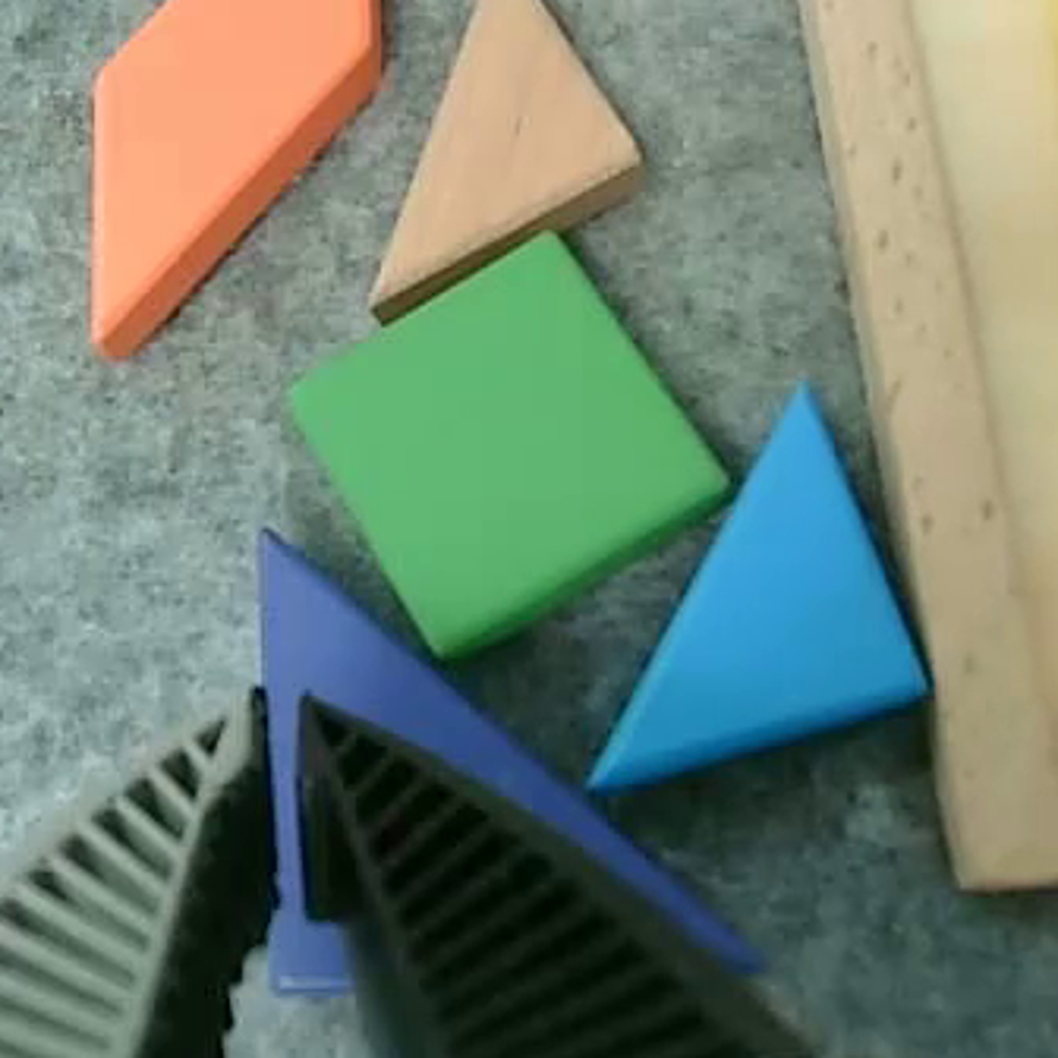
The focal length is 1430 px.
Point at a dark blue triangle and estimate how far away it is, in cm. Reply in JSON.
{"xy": [404, 700], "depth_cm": 13.5}
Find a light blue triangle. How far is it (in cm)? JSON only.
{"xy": [776, 593], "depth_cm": 13.7}
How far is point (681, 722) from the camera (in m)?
0.136
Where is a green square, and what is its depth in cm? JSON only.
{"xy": [502, 442], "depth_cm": 14.8}
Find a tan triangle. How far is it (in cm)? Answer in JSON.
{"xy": [502, 146], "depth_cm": 16.2}
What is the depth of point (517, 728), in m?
0.153
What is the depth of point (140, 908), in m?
0.098
